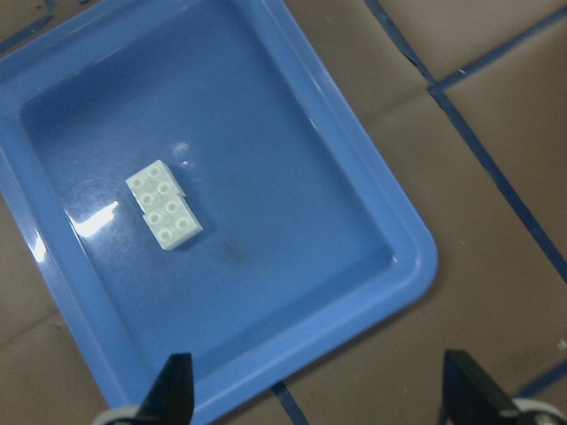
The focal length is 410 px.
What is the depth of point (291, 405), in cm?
30.7
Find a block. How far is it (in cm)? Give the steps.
Pixel: (172, 221)
Edge pixels: (160, 204), (184, 241)
Apparent span = sqrt((184 - 160)^2 + (241 - 204)^2) = 44 px
Physical span ≈ 3.4 cm
Depth = focal length * physical span / apparent span = 410 * 3.4 / 44 = 31.7 cm
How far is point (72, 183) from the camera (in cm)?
34.0
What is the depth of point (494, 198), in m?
0.321
